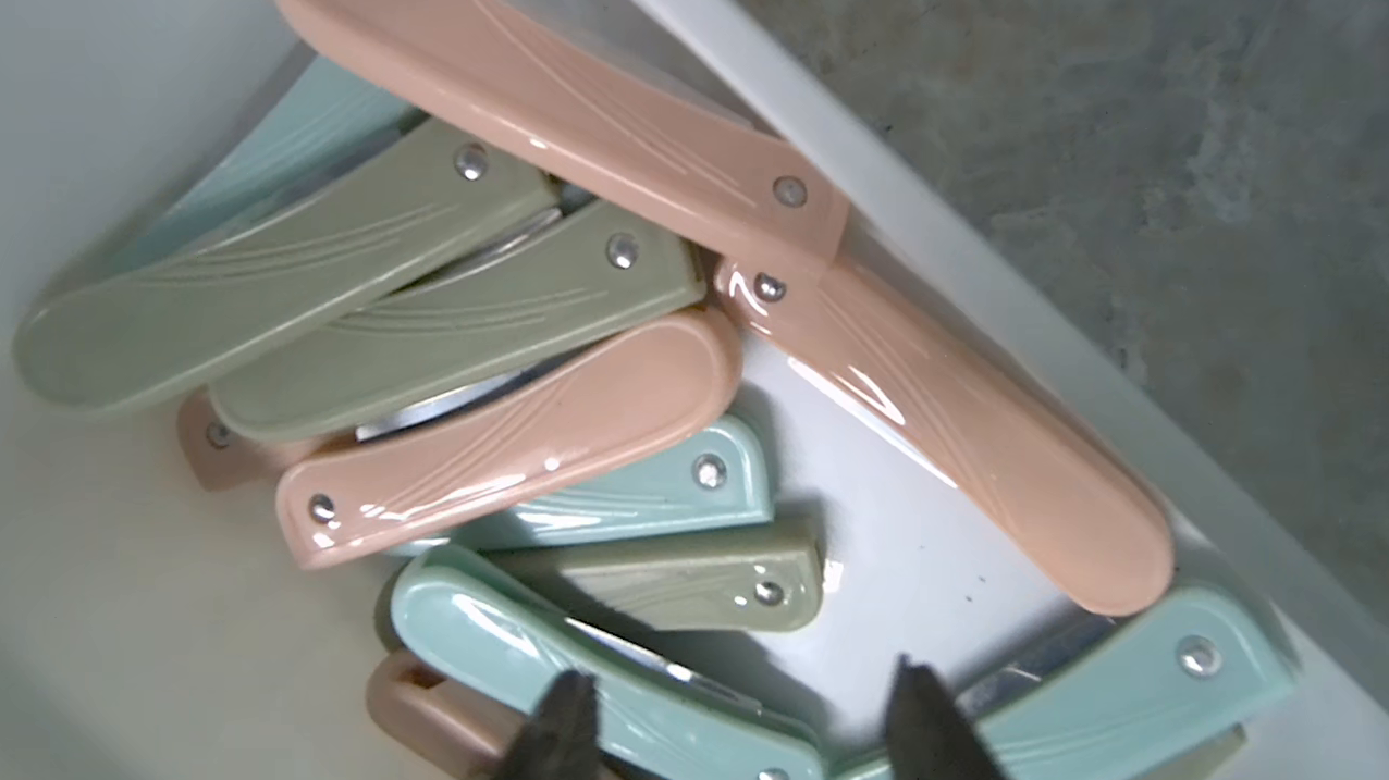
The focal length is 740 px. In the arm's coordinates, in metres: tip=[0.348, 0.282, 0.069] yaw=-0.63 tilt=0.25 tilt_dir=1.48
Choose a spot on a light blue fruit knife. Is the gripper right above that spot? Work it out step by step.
Light blue fruit knife: pixel (490, 635)
Going straight down, the gripper lands at: (766, 496)
Gap right in the picture ≈ -0.054 m
Gap up in the picture ≈ -0.027 m
Picture right, in the arm's axes = (cos(yaw), sin(yaw)) = (cos(-0.63), sin(-0.63)) = (0.808, -0.589)
Picture up, in the arm's axes = (-sin(yaw), cos(yaw)) = (0.589, 0.808)
Move = gap right × picture right + gap up × picture up = -0.054 × (0.808, -0.589) + (-0.027) × (0.589, 0.808) = (-0.060, 0.010) m
Goal = tip + move = (0.348, 0.282) + (-0.060, 0.010) = (0.288, 0.292) m
Length of the move = √((-0.060)² + 0.010²) = 0.061 m
Lined up (within 0.02 m)? 0.061 ≥ 0.02, so no
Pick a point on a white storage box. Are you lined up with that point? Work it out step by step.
White storage box: pixel (76, 627)
Going straight down, the gripper lands at: (766, 496)
Gap right in the picture ≈ -0.132 m
Gap up in the picture ≈ -0.023 m
Picture right, in the arm's axes = (cos(yaw), sin(yaw)) = (cos(-0.63), sin(-0.63)) = (0.808, -0.589)
Picture up, in the arm's axes = (-sin(yaw), cos(yaw)) = (0.589, 0.808)
Move = gap right × picture right + gap up × picture up = -0.132 × (0.808, -0.589) + (-0.023) × (0.589, 0.808) = (-0.120, 0.059) m
Goal = tip + move = (0.348, 0.282) + (-0.120, 0.059) = (0.228, 0.341) m
Length of the move = √((-0.120)² + 0.059²) = 0.134 m
Lined up (within 0.02 m)? 0.134 ≥ 0.02, so no
